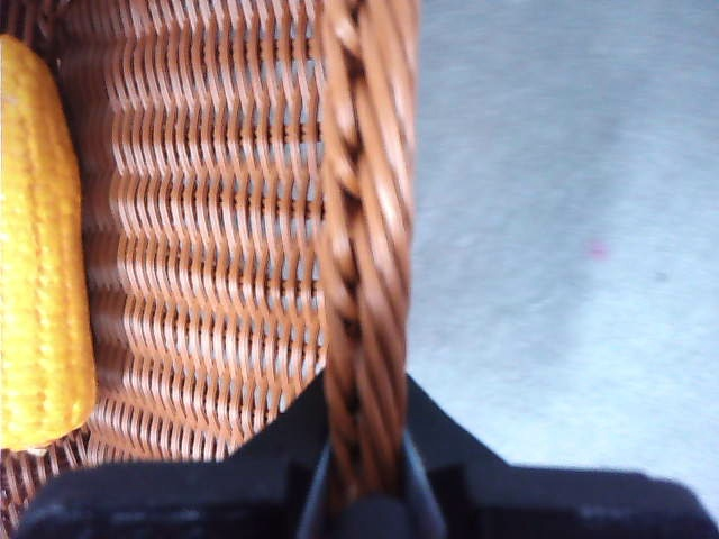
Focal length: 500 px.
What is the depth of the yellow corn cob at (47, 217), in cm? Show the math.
Real size ~ 15.8 cm
Edge pixels: (47, 67), (47, 442)
Size in the image = 442 - 67 = 375 px
Depth = focal length * real size / size in the image = 500 * 15.8 / 375 = 21.1 cm
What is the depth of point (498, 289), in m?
0.290
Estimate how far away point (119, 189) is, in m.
0.211
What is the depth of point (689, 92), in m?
0.262
